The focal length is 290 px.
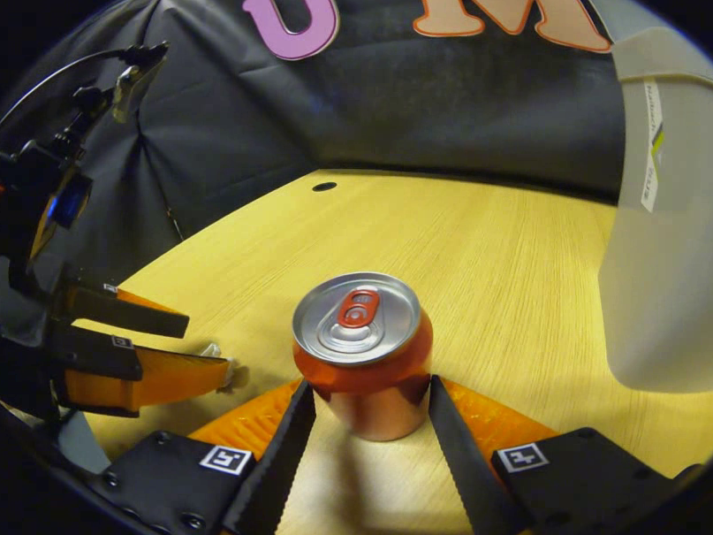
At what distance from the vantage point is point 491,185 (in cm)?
47.7

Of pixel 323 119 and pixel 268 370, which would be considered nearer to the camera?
pixel 268 370

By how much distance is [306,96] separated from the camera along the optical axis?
0.491 m

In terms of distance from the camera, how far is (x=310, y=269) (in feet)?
1.078

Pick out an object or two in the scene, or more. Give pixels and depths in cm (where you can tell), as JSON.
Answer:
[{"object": "paper", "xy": [213, 351], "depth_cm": 22.2}, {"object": "pop can", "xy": [362, 353], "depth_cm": 9.7}, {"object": "desktop", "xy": [481, 242], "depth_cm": 32.5}, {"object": "bin", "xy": [694, 233]}]

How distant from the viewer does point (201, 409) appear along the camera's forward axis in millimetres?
184

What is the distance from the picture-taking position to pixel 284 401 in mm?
120

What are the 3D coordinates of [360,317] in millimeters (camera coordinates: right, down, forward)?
(1, 22, 109)

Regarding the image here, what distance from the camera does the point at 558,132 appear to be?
338 mm

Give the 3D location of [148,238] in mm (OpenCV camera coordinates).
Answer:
(-609, -96, 656)

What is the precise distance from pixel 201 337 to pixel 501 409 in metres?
0.281

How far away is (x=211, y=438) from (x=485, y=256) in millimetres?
315

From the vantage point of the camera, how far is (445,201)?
440 mm

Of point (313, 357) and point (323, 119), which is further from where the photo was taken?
point (323, 119)

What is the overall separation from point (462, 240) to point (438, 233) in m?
0.035

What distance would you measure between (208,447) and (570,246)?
0.405m

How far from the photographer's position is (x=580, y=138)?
0.319 metres

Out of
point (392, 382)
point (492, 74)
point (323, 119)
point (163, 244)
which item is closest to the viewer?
point (392, 382)
